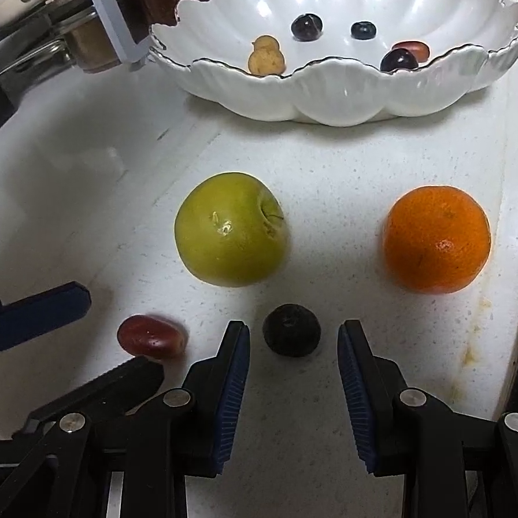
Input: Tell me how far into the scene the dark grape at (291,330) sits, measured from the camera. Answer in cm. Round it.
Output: 13 cm, roughly.
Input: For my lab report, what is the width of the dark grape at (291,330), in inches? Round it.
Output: I'd estimate 1 in.
